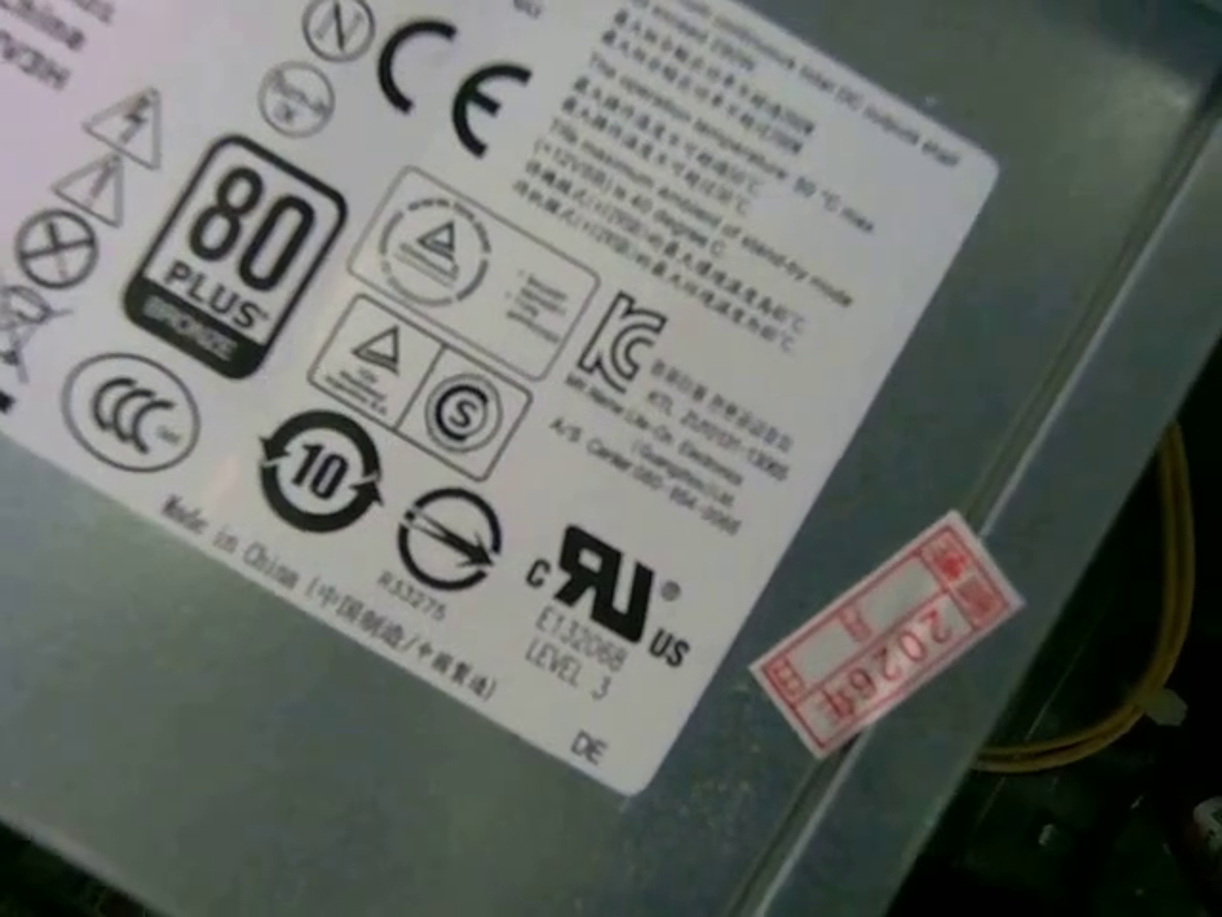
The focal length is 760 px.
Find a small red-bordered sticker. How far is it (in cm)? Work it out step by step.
Position in the image: (902, 625)
Edge pixels: (784, 716), (990, 557)
Size in the image = sqrt((990 - 784)^2 + (716 - 557)^2) = 260 px
True size ≈ 1.5 cm
Depth = focal length * true size / size in the image = 760 * 1.5 / 260 = 4.4 cm
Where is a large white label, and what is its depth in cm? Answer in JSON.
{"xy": [489, 319], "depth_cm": 4.3}
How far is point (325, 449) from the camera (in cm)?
4.3
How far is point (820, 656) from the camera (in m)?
0.04
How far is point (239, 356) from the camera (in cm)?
4.2
